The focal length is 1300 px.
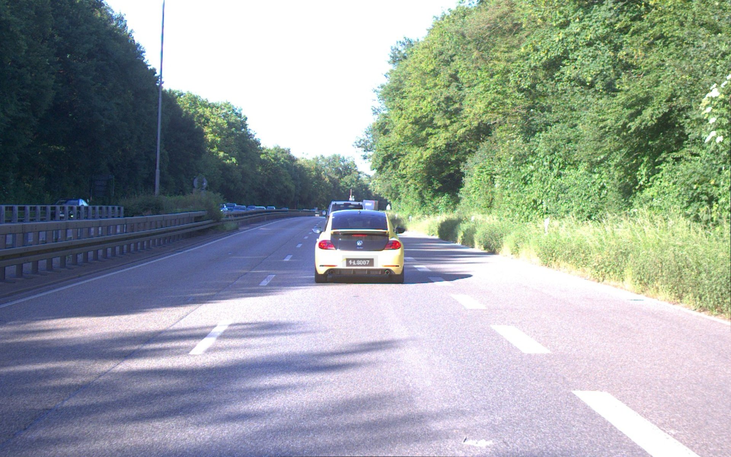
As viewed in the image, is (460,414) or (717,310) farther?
(717,310)

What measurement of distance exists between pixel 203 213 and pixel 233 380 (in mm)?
42388

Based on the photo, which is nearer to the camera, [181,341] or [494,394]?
[494,394]

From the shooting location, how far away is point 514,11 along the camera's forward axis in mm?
55378

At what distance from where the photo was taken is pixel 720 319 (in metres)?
18.3

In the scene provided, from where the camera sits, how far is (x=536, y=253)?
127 feet

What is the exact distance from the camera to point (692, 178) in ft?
95.9

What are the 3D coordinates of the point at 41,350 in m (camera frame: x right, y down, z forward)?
(-3.39, 1.32, 13.76)

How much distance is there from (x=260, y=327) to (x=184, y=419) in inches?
278

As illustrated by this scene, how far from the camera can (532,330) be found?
16.3 metres

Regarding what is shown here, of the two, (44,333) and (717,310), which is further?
(717,310)

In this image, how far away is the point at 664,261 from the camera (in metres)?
22.7

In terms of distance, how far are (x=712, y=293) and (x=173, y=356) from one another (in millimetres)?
9245

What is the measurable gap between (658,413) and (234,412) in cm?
318

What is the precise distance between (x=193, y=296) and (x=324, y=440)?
13.4 meters

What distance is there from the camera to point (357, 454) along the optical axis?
810cm

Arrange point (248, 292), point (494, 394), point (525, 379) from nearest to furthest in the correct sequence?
point (494, 394) → point (525, 379) → point (248, 292)

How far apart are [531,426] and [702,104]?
73.3 feet

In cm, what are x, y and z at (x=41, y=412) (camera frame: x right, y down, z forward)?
(-238, 139, 966)

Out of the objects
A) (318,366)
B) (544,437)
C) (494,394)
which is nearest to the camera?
(544,437)

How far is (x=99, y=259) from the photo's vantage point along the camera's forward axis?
3221 cm

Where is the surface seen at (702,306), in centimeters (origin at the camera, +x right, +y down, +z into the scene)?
(525, 128, 2021)

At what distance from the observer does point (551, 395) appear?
35.0 feet
